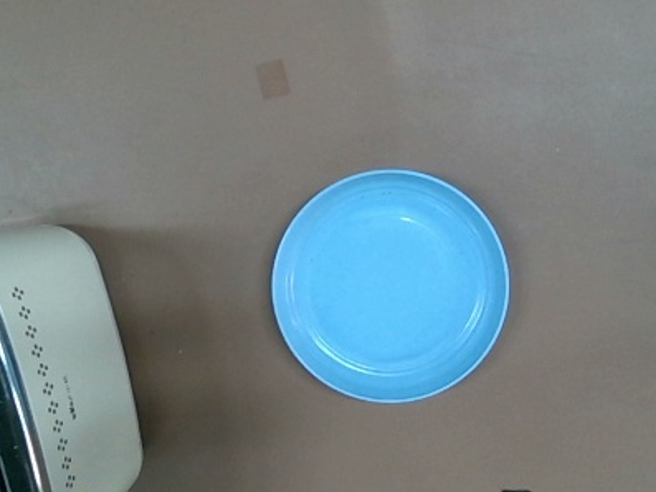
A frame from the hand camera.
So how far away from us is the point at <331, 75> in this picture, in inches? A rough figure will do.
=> 21 in
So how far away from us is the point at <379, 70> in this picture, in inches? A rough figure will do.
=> 21 in
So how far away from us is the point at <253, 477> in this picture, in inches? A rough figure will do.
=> 23 in
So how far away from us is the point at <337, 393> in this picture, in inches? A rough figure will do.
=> 22 in
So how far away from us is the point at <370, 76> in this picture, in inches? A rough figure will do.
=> 21 in
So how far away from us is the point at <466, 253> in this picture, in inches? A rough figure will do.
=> 21 in
